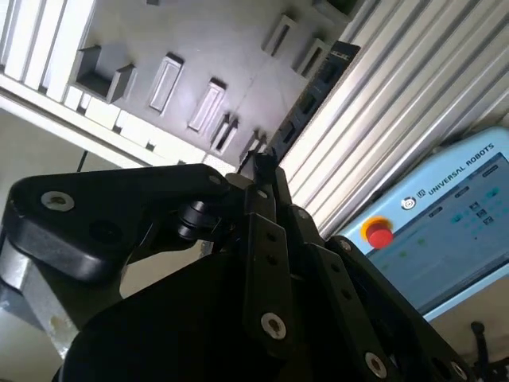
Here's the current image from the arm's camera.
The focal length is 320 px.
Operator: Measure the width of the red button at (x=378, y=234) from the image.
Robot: Roughly 0.029 m.
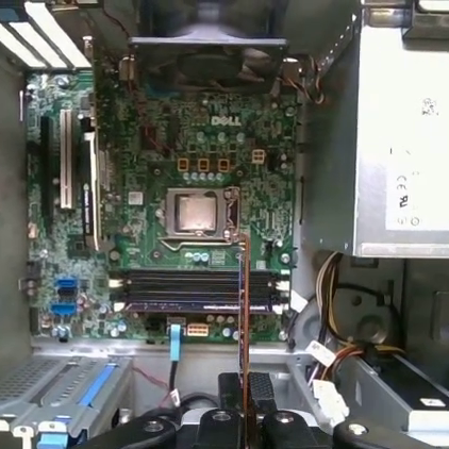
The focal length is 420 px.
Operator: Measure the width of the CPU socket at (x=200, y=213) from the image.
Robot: Roughly 0.047 m.
